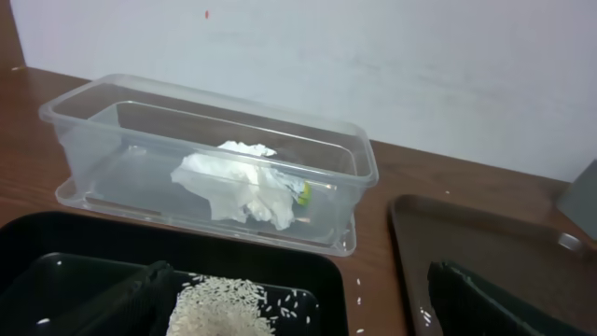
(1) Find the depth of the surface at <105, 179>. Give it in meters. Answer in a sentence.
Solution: Along the camera's viewing axis, the surface at <105, 179> is 0.314 m out.
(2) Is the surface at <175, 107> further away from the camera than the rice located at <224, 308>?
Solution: yep
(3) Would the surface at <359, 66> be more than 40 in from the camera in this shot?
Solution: nope
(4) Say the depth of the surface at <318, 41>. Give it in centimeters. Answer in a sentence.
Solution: The distance from the camera to the surface at <318, 41> is 53.9 cm.
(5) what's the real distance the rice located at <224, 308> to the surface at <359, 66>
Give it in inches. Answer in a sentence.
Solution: The real-world distance between the rice located at <224, 308> and the surface at <359, 66> is approximately 18.2 in.
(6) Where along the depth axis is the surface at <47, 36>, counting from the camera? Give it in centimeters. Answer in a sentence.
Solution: The distance from the camera to the surface at <47, 36> is 55.9 cm.
